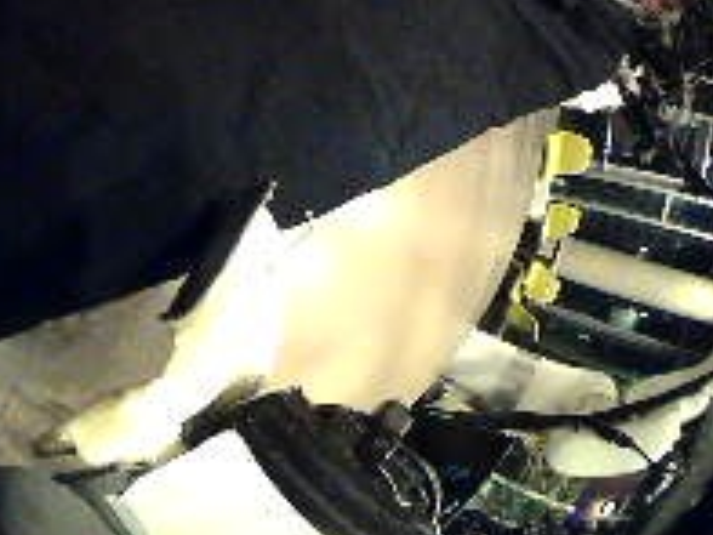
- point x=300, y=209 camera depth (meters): 0.089
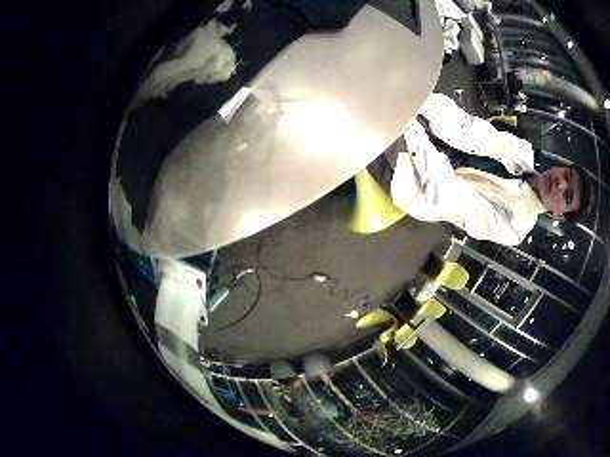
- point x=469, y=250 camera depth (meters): 2.660
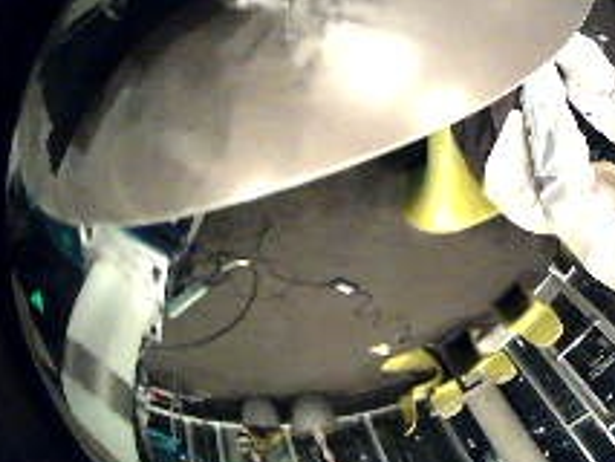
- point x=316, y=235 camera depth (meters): 1.071
